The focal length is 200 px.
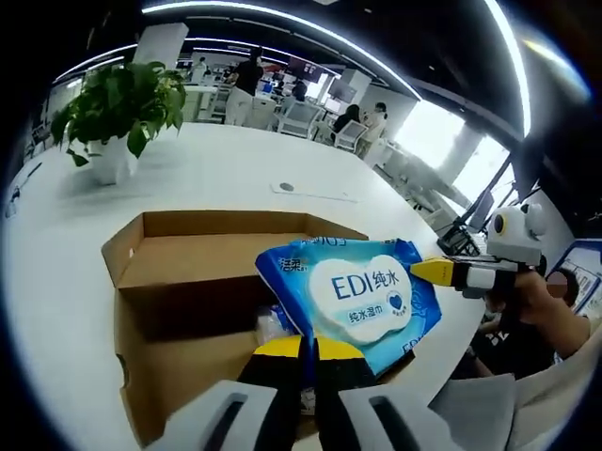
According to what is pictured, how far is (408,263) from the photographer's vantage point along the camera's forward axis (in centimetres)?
19.4

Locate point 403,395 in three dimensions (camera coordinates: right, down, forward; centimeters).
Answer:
(3.2, 5.2, 4.9)

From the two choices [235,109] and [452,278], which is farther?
[235,109]

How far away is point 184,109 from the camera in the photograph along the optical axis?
183.2 cm

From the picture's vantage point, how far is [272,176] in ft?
1.78

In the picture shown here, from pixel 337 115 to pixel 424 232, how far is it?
3.23 metres

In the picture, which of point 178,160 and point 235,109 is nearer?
point 178,160

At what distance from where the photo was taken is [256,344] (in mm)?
222

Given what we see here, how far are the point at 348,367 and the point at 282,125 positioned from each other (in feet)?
8.80

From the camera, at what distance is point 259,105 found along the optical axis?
2.19m

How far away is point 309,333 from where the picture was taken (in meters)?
0.11

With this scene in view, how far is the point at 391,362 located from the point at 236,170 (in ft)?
1.78

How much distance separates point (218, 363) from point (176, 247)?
0.16m

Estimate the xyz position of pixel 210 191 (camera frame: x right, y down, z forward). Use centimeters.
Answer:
(-22.5, -12.2, 39.4)

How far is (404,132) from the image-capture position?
13.323ft

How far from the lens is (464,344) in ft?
1.18

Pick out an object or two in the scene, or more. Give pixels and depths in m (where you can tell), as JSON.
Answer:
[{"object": "potted plant", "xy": [118, 103]}, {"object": "open cardboard shoe box", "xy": [188, 254], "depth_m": 0.211}]

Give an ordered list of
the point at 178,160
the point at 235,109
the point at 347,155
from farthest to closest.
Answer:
1. the point at 235,109
2. the point at 347,155
3. the point at 178,160
